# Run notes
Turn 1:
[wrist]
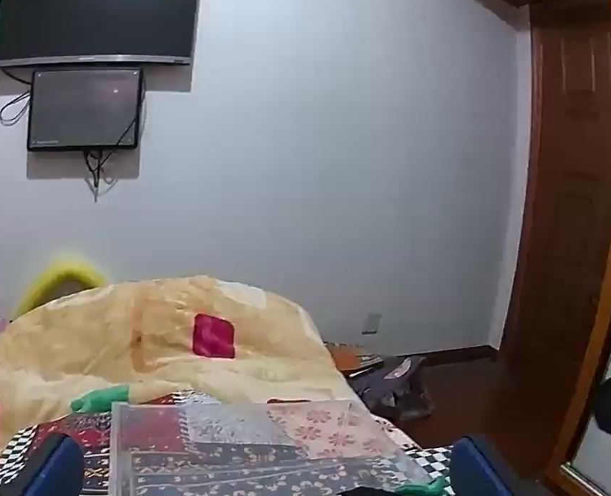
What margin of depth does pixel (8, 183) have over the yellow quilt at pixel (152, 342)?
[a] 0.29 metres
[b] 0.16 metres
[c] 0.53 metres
[c] 0.53 metres

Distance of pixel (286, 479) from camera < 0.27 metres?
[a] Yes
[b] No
[b] No

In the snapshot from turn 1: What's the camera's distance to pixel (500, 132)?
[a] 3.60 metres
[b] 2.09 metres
[b] 2.09 metres

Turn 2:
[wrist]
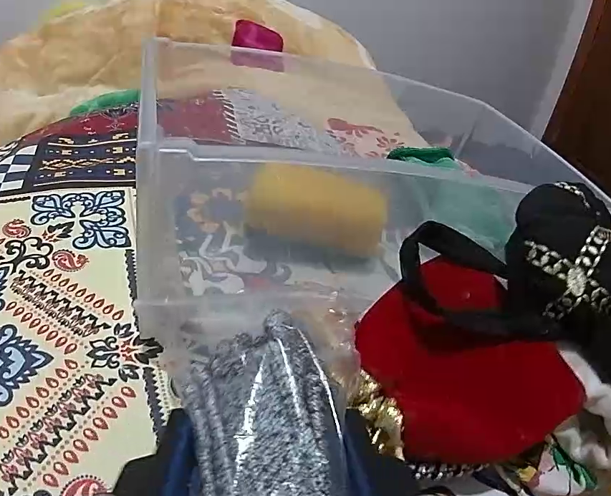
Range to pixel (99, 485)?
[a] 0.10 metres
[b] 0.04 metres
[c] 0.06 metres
[a] 0.10 metres

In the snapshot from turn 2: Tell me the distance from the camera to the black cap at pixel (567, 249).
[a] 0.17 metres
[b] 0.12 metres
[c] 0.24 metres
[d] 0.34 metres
[b] 0.12 metres

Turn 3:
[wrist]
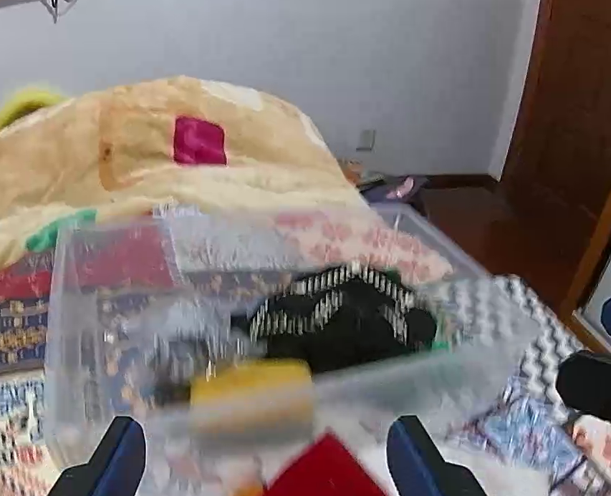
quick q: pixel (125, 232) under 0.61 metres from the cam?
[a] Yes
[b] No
[a] Yes

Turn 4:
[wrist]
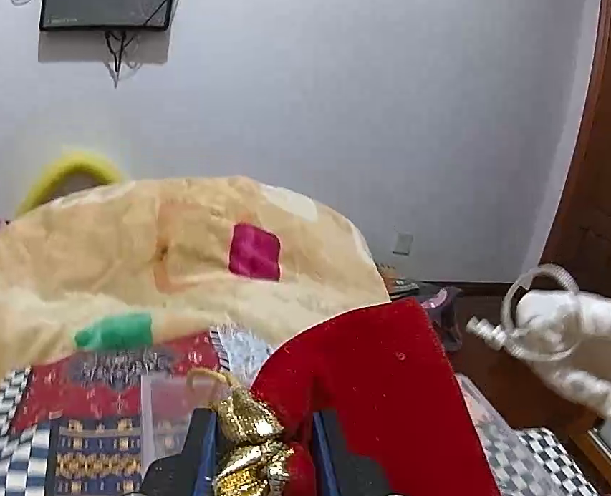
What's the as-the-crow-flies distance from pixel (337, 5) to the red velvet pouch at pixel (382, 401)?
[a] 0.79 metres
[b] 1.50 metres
[b] 1.50 metres

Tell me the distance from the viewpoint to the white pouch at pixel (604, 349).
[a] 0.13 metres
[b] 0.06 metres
[a] 0.13 metres

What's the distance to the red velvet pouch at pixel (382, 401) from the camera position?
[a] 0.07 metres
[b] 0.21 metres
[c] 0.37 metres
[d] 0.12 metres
[d] 0.12 metres

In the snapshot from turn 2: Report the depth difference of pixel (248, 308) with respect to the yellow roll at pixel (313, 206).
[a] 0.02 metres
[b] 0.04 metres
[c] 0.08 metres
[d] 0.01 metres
[a] 0.02 metres

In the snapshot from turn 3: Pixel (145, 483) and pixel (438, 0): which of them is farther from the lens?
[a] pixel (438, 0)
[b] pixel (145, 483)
[a] pixel (438, 0)

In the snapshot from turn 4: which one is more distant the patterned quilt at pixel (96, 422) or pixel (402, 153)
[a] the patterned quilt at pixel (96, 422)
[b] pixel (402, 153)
[b] pixel (402, 153)

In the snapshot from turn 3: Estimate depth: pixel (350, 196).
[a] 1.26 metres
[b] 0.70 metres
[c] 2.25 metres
[b] 0.70 metres

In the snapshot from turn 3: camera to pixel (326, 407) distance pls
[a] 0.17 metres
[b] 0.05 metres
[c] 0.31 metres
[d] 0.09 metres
[a] 0.17 metres

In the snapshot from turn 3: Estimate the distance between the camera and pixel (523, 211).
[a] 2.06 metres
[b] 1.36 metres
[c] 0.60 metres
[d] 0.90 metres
[a] 2.06 metres

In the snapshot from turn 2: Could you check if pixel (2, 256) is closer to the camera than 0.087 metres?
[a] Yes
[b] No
[b] No

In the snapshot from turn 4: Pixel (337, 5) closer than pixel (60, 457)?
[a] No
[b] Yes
[a] No

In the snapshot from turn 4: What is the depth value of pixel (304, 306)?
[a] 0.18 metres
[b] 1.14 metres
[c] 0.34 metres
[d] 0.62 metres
[d] 0.62 metres

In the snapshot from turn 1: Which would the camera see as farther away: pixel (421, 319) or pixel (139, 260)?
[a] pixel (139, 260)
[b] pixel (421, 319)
[b] pixel (421, 319)

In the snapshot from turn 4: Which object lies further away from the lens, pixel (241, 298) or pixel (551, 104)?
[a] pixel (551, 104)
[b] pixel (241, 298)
[a] pixel (551, 104)

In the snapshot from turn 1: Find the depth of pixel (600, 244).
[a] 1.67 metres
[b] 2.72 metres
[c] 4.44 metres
[a] 1.67 metres

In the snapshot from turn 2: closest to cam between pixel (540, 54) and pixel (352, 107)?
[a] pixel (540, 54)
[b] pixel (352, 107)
[b] pixel (352, 107)

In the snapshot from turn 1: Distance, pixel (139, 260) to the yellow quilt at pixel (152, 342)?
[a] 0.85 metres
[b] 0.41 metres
[a] 0.85 metres

